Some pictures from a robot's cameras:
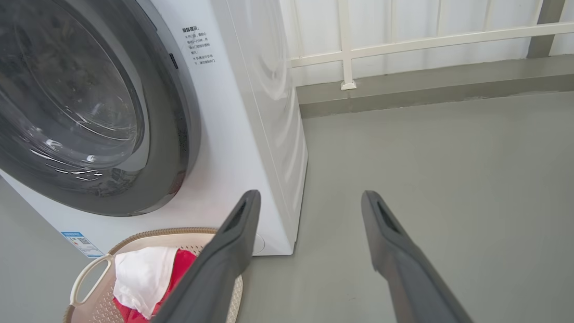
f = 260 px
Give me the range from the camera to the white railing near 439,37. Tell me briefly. Approximately 1003 mm.
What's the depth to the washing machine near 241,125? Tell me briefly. The depth is 390 mm.
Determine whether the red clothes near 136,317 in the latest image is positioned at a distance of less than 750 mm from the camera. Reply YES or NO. YES
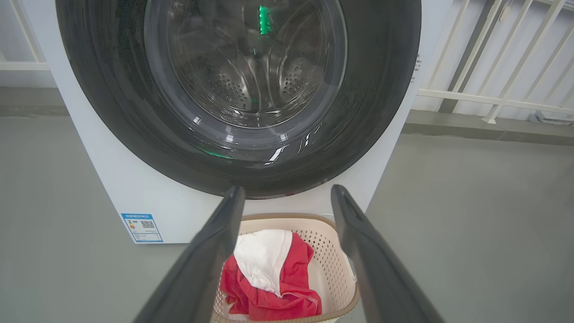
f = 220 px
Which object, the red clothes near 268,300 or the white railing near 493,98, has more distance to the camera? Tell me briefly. That would be the white railing.
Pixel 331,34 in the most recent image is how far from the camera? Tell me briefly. Looks like 326 mm.
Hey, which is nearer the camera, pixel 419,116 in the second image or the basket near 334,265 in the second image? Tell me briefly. Going with the basket near 334,265 in the second image.
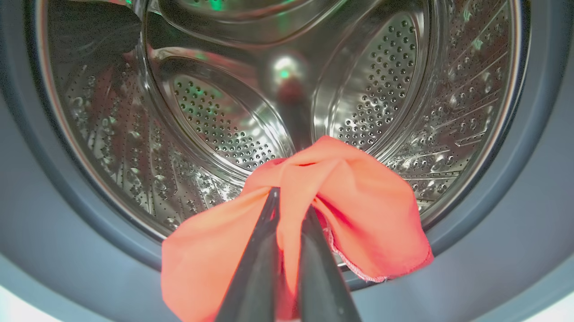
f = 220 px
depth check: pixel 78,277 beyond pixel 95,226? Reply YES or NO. NO
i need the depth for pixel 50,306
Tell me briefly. It's 120 mm away.
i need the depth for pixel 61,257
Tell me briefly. 134 mm, roughly.
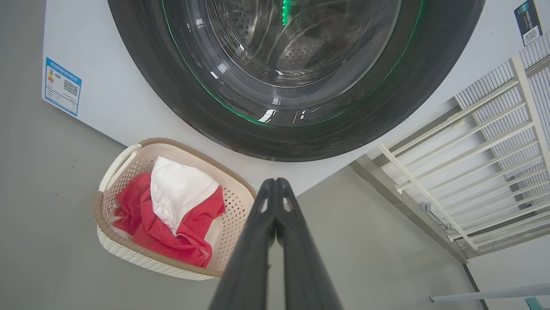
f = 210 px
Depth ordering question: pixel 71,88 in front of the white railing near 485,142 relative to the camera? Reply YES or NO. YES
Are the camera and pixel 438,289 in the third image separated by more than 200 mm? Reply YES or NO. NO
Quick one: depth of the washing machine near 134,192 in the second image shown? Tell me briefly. The camera is 445 mm from the washing machine near 134,192 in the second image shown.
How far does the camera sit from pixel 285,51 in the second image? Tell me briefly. Somewhere near 362 mm.
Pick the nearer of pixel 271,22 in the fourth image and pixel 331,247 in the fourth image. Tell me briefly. The closer one is pixel 271,22 in the fourth image.
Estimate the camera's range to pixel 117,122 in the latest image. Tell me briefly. I'd estimate 434 mm.
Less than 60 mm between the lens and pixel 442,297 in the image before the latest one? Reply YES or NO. NO
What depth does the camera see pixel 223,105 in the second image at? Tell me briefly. 414 mm, roughly.
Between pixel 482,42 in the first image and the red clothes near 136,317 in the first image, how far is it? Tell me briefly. Around 1418 mm, point to point.
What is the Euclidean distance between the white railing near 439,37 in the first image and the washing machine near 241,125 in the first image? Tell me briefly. 1038 mm
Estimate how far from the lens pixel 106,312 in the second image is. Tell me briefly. Looks like 427 mm.
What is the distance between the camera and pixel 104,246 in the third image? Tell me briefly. I'd say 165 mm.
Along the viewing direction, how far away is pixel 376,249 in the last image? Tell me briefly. Close to 1044 mm.
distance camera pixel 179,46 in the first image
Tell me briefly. Around 336 mm.
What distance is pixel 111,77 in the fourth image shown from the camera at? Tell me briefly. The depth is 367 mm.
